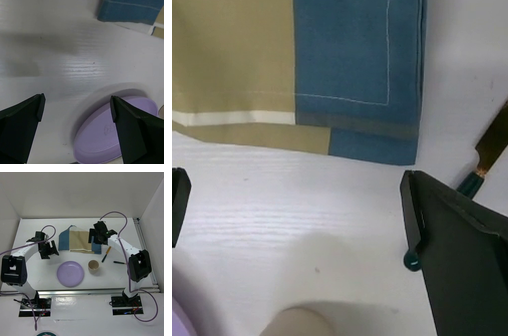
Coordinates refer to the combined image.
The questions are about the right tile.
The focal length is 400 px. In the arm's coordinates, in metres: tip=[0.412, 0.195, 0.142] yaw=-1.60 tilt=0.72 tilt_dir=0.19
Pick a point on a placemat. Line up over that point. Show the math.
Placemat: pixel (229, 1)
Going straight down, the gripper lands at: (334, 127)
Offset right in the picture ≈ -0.065 m
Offset up in the picture ≈ 0.080 m
Picture right, in the arm's axes = (cos(yaw), sin(yaw)) = (cos(-1.60), sin(-1.60)) = (-0.029, -1.000)
Picture up, in the arm's axes = (-sin(yaw), cos(yaw)) = (1.000, -0.029)
Move = offset right · picture right + offset up · picture up = -0.065 · (-0.029, -1.000) + 0.080 · (1.000, -0.029) = (0.082, 0.063) m
Target = tip + move = (0.412, 0.195) + (0.082, 0.063) = (0.494, 0.258) m
Distance to move = √(0.082² + 0.063²) = 0.103 m
Lined up before the move (within 0.02 m)? 0.103 ≥ 0.02, so no
